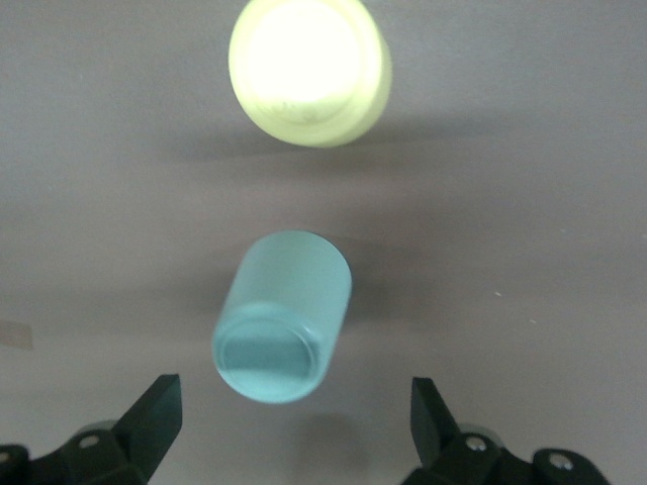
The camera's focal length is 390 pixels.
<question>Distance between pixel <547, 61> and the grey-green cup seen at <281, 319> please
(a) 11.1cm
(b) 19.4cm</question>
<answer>b</answer>
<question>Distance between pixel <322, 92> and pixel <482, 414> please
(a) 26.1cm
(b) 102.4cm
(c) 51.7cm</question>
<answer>a</answer>
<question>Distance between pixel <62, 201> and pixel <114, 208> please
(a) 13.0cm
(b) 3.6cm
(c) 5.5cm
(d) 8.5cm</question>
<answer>b</answer>
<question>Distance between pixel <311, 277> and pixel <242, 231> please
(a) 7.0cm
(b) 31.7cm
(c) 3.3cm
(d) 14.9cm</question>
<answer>a</answer>
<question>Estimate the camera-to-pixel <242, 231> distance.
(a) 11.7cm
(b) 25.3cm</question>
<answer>b</answer>
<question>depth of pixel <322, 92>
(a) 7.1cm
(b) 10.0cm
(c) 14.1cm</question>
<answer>c</answer>
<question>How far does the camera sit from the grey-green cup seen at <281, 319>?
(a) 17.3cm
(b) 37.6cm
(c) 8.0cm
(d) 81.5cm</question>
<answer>a</answer>
